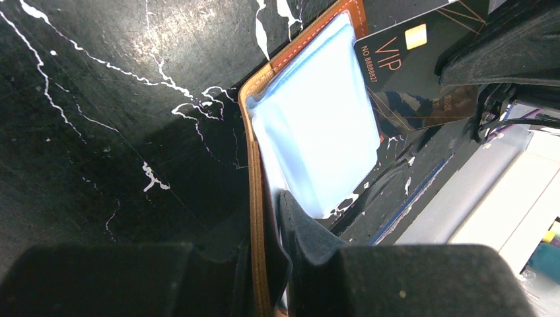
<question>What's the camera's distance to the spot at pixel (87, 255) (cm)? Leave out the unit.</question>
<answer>3.3</answer>
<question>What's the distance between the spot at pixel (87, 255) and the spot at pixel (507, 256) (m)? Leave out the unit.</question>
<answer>0.714</answer>
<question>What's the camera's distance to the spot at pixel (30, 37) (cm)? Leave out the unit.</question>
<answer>7.1</answer>
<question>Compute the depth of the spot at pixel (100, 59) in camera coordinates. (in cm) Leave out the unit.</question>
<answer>8.2</answer>
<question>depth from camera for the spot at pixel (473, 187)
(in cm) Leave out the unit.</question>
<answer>51.5</answer>
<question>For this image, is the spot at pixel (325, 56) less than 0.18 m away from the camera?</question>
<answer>yes</answer>
